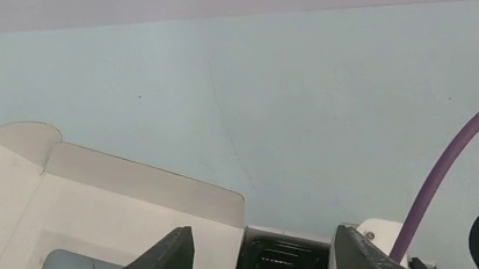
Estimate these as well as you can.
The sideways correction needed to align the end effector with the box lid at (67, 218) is 0.19 m left.
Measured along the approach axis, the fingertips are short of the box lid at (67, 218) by 0.16 m.
